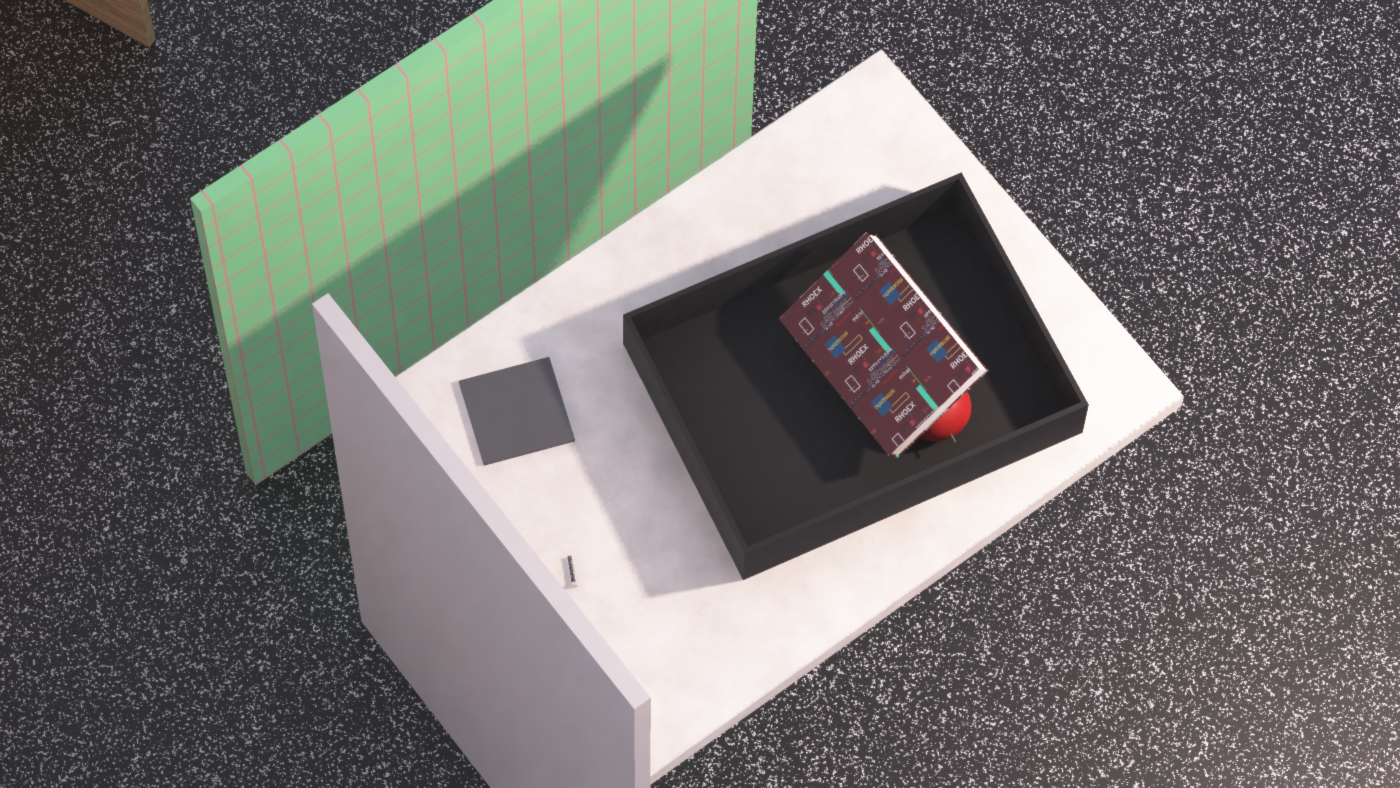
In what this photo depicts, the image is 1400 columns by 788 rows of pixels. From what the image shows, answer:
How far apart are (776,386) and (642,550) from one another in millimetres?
235

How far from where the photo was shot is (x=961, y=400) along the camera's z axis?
16.017 ft

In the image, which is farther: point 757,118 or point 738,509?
point 757,118

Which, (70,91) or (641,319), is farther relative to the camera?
(70,91)

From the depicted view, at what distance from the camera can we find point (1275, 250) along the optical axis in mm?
5727

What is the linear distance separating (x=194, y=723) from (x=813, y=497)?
94.9cm

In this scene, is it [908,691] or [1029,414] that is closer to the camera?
[1029,414]

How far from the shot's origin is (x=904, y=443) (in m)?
4.866

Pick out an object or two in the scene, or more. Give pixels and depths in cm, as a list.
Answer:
- tile (516,411): 493.7 cm

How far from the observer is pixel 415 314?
5492 mm

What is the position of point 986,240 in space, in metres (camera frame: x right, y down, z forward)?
(0.307, -0.164, 4.972)

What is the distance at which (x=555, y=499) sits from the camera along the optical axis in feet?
16.084

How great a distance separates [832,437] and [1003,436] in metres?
0.192

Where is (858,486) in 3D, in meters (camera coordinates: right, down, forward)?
(0.167, 0.098, 4.909)

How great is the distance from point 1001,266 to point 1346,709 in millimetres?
856

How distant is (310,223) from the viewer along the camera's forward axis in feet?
16.735

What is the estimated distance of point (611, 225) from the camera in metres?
5.670

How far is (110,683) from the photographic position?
5.482 m
